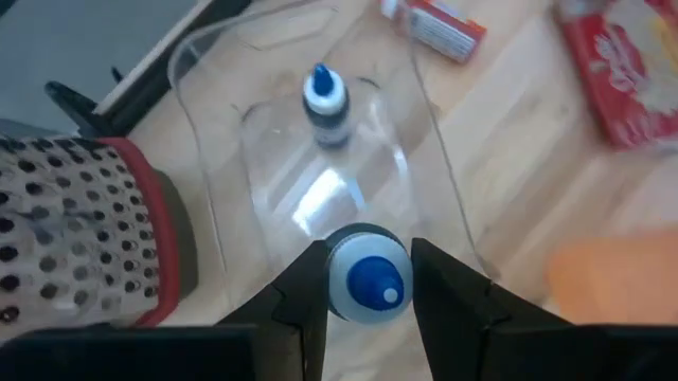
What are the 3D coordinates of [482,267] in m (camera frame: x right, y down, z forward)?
(0.128, 0.067, 0.310)

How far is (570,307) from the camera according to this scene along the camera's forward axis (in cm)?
30.1

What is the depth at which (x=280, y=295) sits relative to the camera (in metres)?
0.068

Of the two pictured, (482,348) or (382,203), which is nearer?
(482,348)

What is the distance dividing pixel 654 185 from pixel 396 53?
26.9 cm

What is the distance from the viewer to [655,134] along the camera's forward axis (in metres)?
0.300

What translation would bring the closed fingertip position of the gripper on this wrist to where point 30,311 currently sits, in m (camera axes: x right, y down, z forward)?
(-0.151, 0.034, 0.045)

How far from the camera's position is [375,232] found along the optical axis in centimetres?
10.2

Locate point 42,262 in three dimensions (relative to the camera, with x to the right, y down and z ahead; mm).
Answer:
(-144, 33, 163)

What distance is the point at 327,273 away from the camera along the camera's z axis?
0.295 ft

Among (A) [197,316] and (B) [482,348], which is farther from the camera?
(A) [197,316]

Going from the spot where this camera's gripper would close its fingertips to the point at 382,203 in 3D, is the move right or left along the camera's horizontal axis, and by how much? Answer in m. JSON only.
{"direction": "right", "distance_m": 0.029}

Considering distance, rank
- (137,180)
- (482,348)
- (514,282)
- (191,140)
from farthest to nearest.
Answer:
(191,140) > (514,282) > (137,180) > (482,348)

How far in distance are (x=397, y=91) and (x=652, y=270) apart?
28.0cm

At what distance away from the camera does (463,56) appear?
1.032 feet

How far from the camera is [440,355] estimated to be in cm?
7.9

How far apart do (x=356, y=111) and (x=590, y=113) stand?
223 mm

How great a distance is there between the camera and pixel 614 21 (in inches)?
12.51

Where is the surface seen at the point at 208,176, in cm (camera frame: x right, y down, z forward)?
(-13.0, -1.7, 33.4)

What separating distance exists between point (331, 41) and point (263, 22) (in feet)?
0.245

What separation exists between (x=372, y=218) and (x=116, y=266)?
0.202 meters

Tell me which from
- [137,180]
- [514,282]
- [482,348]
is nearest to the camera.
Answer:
[482,348]

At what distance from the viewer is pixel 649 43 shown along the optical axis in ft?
1.032

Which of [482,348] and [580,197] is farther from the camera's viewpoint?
[580,197]

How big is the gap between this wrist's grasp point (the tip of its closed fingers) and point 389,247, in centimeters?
1.3

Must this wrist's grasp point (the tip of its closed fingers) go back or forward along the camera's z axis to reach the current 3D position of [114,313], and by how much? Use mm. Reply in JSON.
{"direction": "forward", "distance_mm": 91}

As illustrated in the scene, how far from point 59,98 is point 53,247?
21.9 cm
